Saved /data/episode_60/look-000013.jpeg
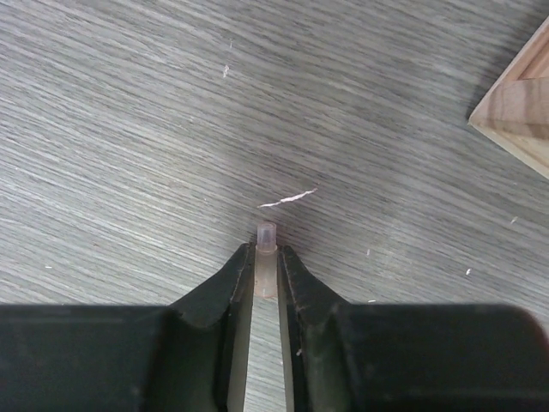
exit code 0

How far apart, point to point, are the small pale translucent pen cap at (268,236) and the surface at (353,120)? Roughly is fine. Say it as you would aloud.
Six centimetres
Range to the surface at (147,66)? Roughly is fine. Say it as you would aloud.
Thirteen centimetres
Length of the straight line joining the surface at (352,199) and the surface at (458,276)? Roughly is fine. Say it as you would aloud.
Six centimetres
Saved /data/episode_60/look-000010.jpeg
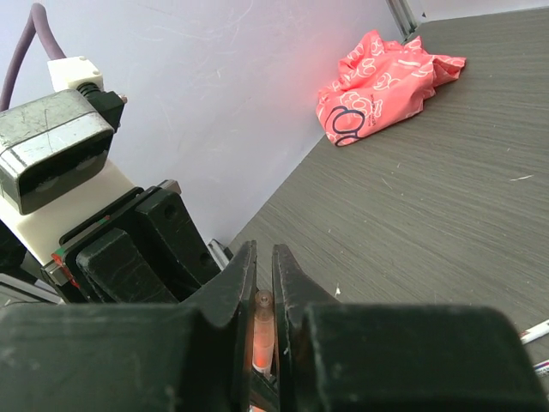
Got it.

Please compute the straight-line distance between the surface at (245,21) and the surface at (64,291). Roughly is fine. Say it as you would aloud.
Sixty-seven centimetres
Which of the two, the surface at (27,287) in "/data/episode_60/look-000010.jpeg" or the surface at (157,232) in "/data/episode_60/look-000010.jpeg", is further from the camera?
The surface at (27,287) in "/data/episode_60/look-000010.jpeg"
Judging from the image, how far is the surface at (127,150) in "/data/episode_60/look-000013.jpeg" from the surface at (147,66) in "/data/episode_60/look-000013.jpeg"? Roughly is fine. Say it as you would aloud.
Four centimetres
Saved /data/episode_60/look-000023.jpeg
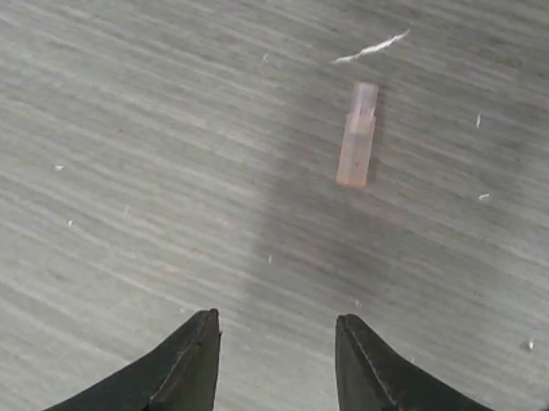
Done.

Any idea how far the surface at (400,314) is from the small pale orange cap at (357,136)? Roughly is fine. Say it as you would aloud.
Six centimetres
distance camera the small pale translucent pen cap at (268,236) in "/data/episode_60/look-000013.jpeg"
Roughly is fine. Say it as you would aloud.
Fifteen centimetres
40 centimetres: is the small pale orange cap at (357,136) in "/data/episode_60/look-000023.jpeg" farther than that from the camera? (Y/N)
N
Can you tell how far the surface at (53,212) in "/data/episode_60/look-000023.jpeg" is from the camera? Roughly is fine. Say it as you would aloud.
Twenty-two centimetres
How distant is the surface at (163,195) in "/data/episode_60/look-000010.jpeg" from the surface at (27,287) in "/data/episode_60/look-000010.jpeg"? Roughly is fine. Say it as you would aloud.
Sixty-five centimetres
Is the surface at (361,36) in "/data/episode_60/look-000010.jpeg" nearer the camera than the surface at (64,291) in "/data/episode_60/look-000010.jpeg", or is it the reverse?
The surface at (64,291) in "/data/episode_60/look-000010.jpeg"
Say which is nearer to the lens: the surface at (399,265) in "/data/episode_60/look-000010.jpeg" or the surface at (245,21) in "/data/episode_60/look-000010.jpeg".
The surface at (399,265) in "/data/episode_60/look-000010.jpeg"
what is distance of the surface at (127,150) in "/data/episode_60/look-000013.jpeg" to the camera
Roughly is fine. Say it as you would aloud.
Fourteen centimetres
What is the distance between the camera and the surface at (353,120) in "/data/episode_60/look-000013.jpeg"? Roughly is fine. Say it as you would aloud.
Thirteen centimetres
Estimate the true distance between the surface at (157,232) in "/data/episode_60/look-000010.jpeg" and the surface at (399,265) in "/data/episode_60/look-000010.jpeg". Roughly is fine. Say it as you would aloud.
Forty centimetres
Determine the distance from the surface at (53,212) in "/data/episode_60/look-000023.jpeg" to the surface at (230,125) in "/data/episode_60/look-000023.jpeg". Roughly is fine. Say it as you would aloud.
Eight centimetres
